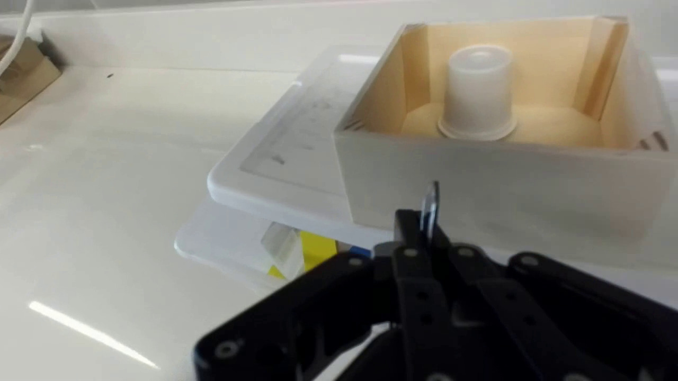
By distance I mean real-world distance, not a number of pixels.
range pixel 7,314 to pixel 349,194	415 mm
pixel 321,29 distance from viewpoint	526 mm
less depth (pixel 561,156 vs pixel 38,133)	pixel 561,156
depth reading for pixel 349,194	206 mm
